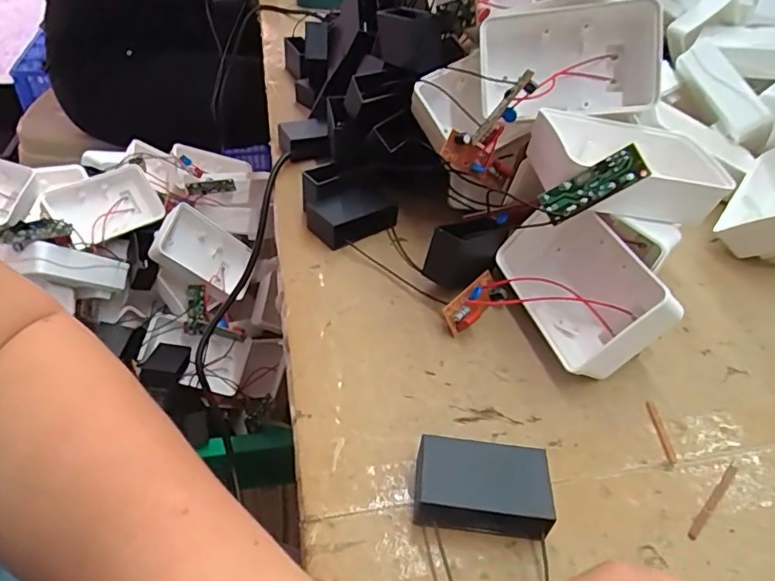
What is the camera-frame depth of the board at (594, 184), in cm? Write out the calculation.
Edge pixels: (544, 213), (642, 158)
Actual span across the view ≈ 5.0 cm
Span in the image = √((642 - 544)² + (213 - 158)²) = 112 px
Focal length ≈ 550 px
Distance from the camera = focal length × actual span / span in the image = 550 × 5.0 / 112 = 24.6 cm
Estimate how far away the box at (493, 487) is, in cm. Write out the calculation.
Edge pixels: (414, 480), (553, 498)
Actual span across the view ≈ 5.3 cm
Span in the image = √((553 - 414)² + (498 - 480)²) = 140 px
Distance from the camera = focal length × actual span / span in the image = 550 × 5.3 / 140 = 20.8 cm
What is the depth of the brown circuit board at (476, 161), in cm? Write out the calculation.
Edge pixels: (452, 129), (501, 188)
Actual span across the view ≈ 4.2 cm
Span in the image = √((501 - 452)² + (188 - 129)²) = 77 px
Distance from the camera = focal length × actual span / span in the image = 550 × 4.2 / 77 = 30.0 cm
